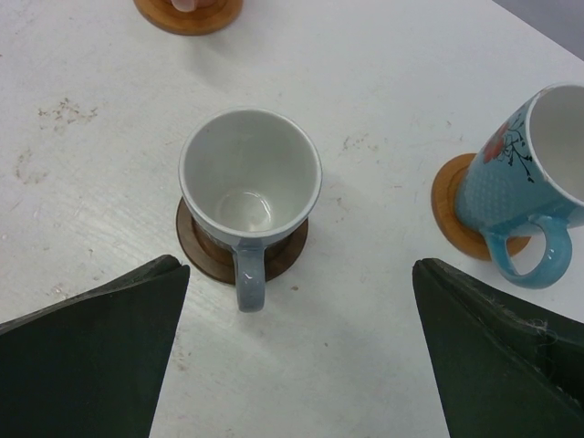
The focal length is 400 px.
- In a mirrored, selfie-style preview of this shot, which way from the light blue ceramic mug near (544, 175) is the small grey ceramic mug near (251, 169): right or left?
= right
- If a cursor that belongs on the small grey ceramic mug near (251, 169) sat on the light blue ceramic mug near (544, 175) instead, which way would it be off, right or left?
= right
